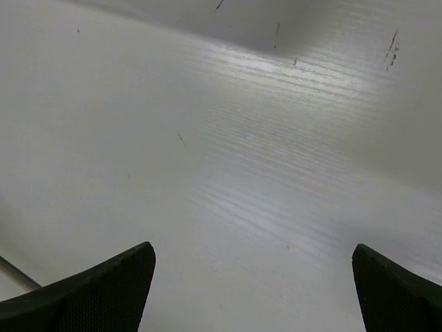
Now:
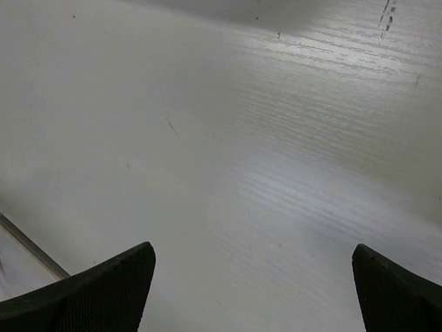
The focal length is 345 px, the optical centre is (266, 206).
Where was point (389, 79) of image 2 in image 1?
[392, 104]
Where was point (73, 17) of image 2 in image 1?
[77, 30]
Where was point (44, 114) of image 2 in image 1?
[30, 122]
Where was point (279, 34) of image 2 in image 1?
[295, 62]
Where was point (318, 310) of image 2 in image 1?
[321, 305]
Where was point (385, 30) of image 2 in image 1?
[390, 65]
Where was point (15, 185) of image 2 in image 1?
out of view
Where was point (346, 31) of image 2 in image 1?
[356, 63]
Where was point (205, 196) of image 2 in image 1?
[212, 204]
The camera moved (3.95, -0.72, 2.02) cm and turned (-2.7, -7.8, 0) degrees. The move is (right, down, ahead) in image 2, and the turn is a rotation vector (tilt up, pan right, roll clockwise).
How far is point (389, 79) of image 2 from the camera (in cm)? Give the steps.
Same point in image 1: (392, 104)
Lens distortion: small
With the camera's turn undone = (392, 104) rotated by (2.7, 7.8, 0) degrees = (451, 79)
Parallax in x = 451 - 389 = 62 px
Pixels from centre = 451 - 266 = 185 px
Depth = (focal length · move right - pixels from centre · move ahead) / parallax = (345 · 3.95 - 185 · 2.02) / 62 = (1362.75 - 373.7) / 62 = 989.05 / 62 = 16.0 cm
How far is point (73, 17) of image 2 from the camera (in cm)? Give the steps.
Same point in image 1: (77, 30)
Lens distortion: small
With the camera's turn undone = (77, 30) rotated by (2.7, 7.8, 0) degrees = (130, 21)
Parallax in x = 130 - 73 = 57 px
Pixels from centre = 130 - 266 = -136 px
Depth = (focal length · move right - pixels from centre · move ahead) / parallax = (345 · 3.95 - (-136) · 2.02) / 57 = (1362.75 - (-274.72)) / 57 = 1637.47 / 57 = 28.7 cm
